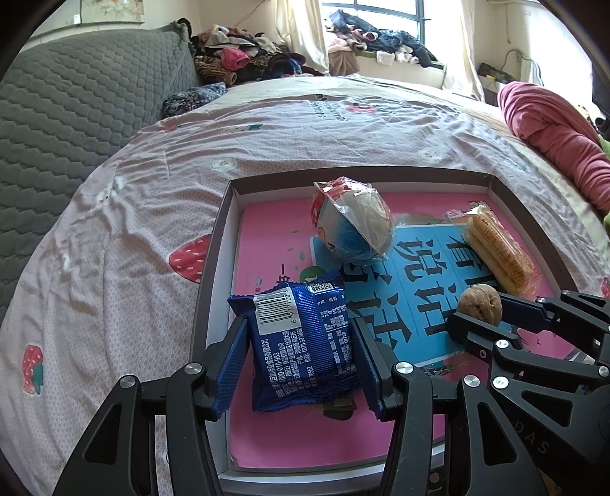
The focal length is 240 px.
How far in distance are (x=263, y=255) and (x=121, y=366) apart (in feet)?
0.47

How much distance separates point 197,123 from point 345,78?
0.95m

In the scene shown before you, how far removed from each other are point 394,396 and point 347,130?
357 millimetres

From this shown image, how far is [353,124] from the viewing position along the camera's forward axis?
1.118 feet

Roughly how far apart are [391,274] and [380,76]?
2695 mm

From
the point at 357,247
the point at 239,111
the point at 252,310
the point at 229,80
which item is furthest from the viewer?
the point at 229,80

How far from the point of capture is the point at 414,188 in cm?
21.8

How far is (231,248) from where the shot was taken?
6.98 inches

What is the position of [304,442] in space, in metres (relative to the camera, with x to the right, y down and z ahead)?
(0.001, 0.097, 0.099)

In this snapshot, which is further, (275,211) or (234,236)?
(275,211)

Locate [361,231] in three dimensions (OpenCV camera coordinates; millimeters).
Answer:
(36, -18, 136)

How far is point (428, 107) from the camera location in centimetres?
49.5

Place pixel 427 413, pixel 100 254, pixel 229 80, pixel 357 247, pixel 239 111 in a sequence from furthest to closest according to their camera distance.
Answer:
1. pixel 229 80
2. pixel 239 111
3. pixel 100 254
4. pixel 357 247
5. pixel 427 413

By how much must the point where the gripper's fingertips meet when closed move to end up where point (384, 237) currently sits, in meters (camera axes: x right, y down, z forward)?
(0.052, -0.050, 0.010)

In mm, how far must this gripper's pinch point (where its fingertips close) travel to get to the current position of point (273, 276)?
50

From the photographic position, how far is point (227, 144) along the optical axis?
31.9 centimetres

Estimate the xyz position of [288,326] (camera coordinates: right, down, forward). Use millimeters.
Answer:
(-6, 33, 116)

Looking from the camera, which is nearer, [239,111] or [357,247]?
[357,247]

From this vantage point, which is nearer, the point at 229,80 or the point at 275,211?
the point at 275,211

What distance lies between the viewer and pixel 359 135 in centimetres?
30.6

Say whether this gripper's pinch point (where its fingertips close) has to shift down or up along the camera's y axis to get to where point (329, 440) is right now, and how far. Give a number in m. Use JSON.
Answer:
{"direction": "down", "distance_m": 0.060}

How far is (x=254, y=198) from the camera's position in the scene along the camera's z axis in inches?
8.50

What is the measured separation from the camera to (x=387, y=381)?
0.234 feet

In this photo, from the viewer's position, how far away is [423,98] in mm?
657

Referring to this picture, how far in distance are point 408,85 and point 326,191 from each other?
1.28m

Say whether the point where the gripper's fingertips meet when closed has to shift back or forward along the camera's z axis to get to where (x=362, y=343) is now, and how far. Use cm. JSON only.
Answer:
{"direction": "back", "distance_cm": 3.4}

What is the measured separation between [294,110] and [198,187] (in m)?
0.32
